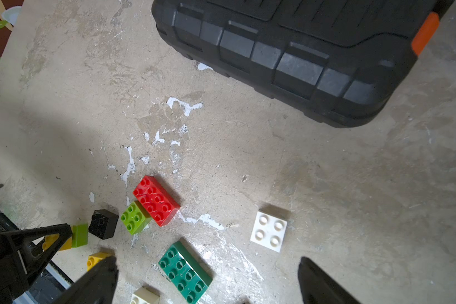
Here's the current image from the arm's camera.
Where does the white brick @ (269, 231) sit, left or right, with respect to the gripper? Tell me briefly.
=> Should be right.
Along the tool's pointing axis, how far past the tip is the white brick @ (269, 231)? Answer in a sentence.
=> It's 3.5 inches.
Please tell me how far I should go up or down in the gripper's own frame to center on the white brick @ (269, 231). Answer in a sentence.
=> It's 2.6 inches down.
